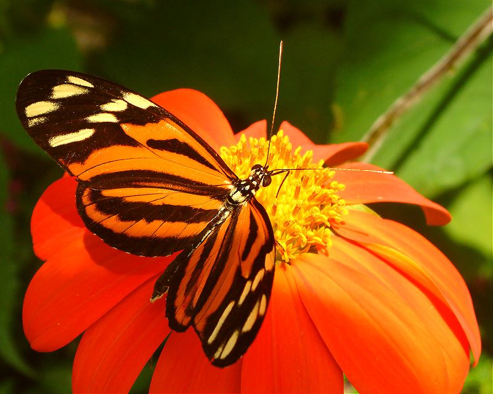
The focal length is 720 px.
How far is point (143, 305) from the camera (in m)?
0.11
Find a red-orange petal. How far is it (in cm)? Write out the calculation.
Location: (418, 265)
Edge pixels: (352, 211), (480, 337)
Apparent size = sqrt((480 - 352)**2 + (337 - 211)**2) = 180 px
Real size ~ 3.0 cm
Distance from the camera = focal length * real size / apparent size = 720 * 3.0 / 180 = 12.0 cm
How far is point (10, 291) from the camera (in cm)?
14.3
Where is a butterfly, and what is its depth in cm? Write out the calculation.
Location: (161, 201)
Edge pixels: (45, 70), (262, 319)
Apparent size = sqrt((262 - 45)**2 + (319 - 70)**2) = 330 px
Real size ~ 5.2 cm
Distance from the camera = focal length * real size / apparent size = 720 * 5.2 / 330 = 11.3 cm
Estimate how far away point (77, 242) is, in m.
0.12
